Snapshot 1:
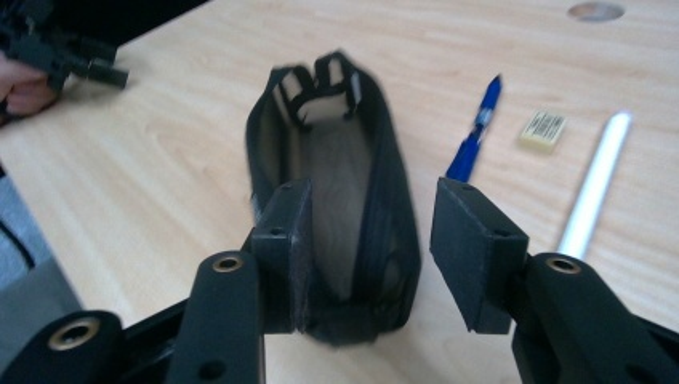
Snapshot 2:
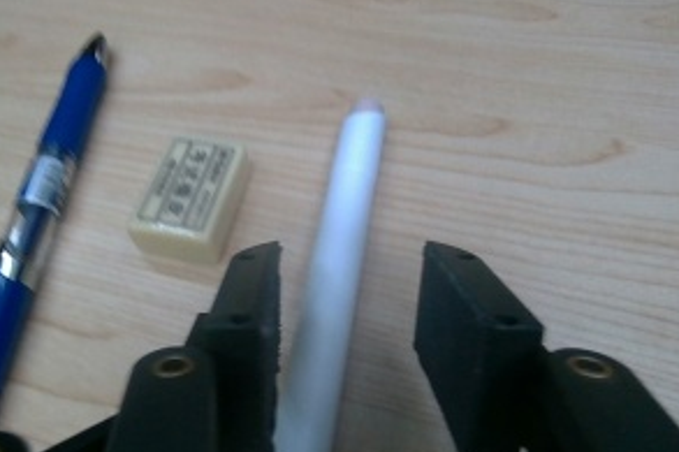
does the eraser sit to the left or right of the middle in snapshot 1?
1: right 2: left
1: right
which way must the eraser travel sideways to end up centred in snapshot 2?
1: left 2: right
2: right
